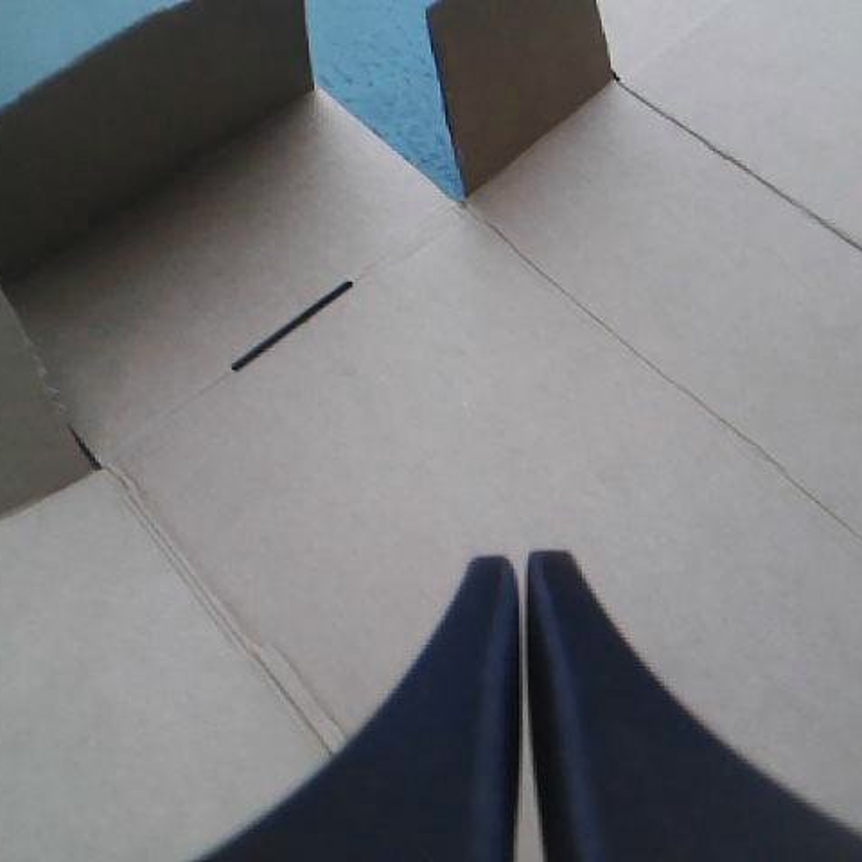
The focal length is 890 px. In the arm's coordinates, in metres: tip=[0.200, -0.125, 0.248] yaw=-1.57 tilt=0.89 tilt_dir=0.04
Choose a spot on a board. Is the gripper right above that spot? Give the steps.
Board: pixel (699, 397)
Spot straight below the gripper: (552, 783)
Gap right in the image ~ 0.063 m
Gap up in the image ~ 0.134 m
Image right, in the arm's axes = (cos(yaw), sin(yaw)) = (cos(-1.57), sin(-1.57)) = (0.001, -1.000)
Image up, in the arm's axes = (-sin(yaw), cos(yaw)) = (1.000, 0.001)
Move = gap right * image right + gap up * image up = 0.063 * (0.001, -1.000) + 0.134 * (1.000, 0.001) = (0.134, -0.063) m
Goal = tip + move = (0.200, -0.125) + (0.134, -0.063) = (0.334, -0.188) m
Distance to move = sqrt(0.134**2 + (-0.063)**2) = 0.148 m
Lined up (within 0.02 m)? 0.148 >= 0.02, so no
